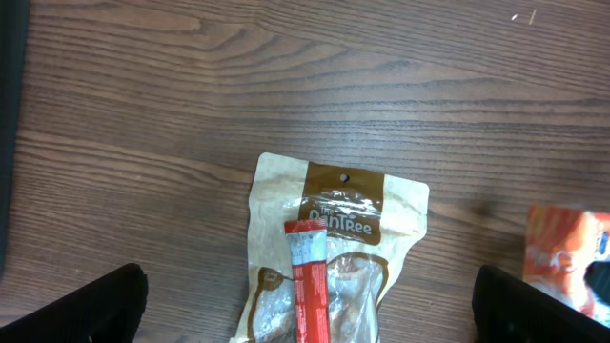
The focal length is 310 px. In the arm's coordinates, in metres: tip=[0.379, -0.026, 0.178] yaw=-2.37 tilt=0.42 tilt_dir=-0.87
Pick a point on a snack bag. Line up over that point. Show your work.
Snack bag: at (369, 204)
Where the gripper would land: (297, 206)
Gap right in the picture ≈ 0.061 m
Gap up in the picture ≈ 0.002 m
Picture right, in the arm's axes = (cos(yaw), sin(yaw)) = (cos(-2.37), sin(-2.37)) = (-0.717, -0.697)
Picture up, in the arm's axes = (-sin(yaw), cos(yaw)) = (0.697, -0.717)
Move = gap right × picture right + gap up × picture up = 0.061 × (-0.717, -0.697) + 0.002 × (0.697, -0.717) = (-0.042, -0.044) m
Goal = tip + move = (0.379, -0.026) + (-0.042, -0.044) = (0.337, -0.070) m
Distance to move = √((-0.042)² + (-0.044)²) = 0.061 m
Lined up to begin with (within 0.02 m)? 0.061 ≥ 0.02, so no
